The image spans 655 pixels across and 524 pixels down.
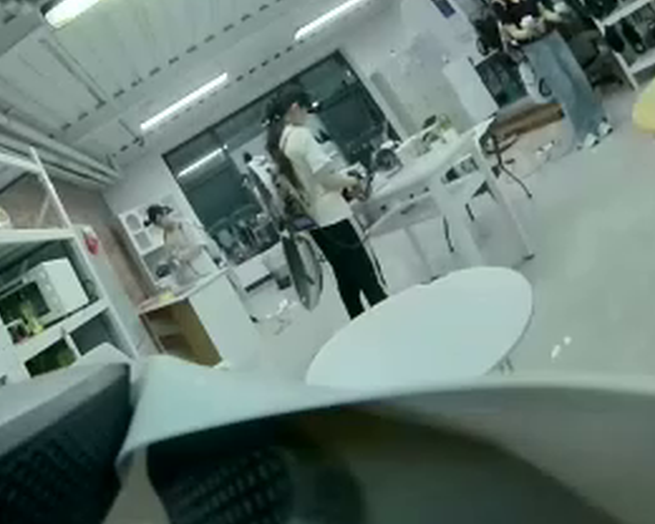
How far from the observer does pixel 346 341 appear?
1.00 meters

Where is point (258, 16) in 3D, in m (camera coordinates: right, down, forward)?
(-0.558, -2.683, 3.689)

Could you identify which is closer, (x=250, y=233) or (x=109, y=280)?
(x=109, y=280)

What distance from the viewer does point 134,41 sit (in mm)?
2690

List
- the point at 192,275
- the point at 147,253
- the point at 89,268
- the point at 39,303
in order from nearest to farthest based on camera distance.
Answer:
the point at 39,303, the point at 89,268, the point at 192,275, the point at 147,253

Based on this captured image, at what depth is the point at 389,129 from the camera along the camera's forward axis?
584.1 cm

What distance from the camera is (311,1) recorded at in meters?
3.86

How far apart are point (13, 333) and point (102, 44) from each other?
259.4 centimetres

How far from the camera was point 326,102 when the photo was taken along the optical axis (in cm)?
557.6

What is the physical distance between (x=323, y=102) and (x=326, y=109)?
0.12 m

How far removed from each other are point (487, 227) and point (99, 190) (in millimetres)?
4661

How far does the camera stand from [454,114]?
228.23 inches

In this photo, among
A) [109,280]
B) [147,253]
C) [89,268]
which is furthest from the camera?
[147,253]

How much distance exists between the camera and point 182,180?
4.98 meters

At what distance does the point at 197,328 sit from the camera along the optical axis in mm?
2897

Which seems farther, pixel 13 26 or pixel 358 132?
pixel 358 132

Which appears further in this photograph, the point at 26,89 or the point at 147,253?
the point at 147,253

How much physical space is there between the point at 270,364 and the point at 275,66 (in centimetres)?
418.8

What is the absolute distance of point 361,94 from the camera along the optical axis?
18.705 ft

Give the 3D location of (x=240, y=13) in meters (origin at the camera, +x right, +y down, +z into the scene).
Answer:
(-0.724, -2.635, 3.515)

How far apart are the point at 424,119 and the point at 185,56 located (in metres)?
3.63

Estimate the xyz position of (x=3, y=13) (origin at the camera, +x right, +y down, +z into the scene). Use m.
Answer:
(-1.804, -1.491, 1.356)

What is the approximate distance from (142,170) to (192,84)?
1524 millimetres
